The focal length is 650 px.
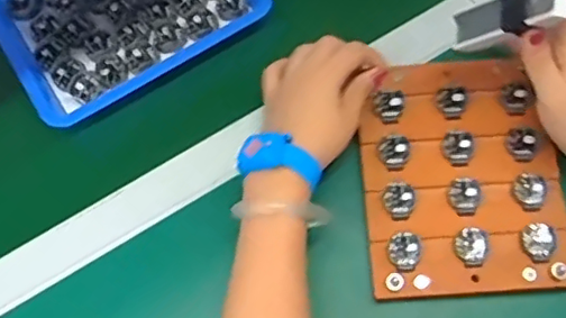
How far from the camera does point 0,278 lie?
19.59 inches

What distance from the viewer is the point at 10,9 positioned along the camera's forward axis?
1.949 ft

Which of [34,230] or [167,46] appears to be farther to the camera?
[34,230]

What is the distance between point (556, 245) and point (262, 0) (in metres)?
0.320

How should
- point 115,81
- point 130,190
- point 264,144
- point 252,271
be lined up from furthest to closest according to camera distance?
point 115,81, point 130,190, point 264,144, point 252,271

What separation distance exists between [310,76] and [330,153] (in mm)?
59

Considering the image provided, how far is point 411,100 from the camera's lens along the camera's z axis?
0.518 metres

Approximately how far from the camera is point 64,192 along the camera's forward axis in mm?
821

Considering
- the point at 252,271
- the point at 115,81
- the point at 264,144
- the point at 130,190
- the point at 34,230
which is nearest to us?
the point at 252,271

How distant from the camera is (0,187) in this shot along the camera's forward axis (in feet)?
2.566

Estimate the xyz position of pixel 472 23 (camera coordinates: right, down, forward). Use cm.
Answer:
(13.5, -9.7, 46.1)

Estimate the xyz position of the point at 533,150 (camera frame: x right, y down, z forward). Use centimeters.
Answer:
(19.3, -0.7, 48.8)

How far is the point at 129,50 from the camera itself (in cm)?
57.2

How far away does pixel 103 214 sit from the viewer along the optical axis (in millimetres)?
506

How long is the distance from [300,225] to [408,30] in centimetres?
20.6

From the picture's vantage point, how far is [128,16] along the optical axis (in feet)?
1.914

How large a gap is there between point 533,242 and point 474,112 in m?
0.111

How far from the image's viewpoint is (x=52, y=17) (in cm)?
59.1

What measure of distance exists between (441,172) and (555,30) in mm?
129

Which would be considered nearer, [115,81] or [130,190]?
[130,190]

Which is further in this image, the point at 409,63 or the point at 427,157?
the point at 409,63

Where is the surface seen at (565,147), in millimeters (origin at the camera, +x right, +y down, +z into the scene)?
(205, -8, 459)

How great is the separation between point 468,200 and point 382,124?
9.0cm
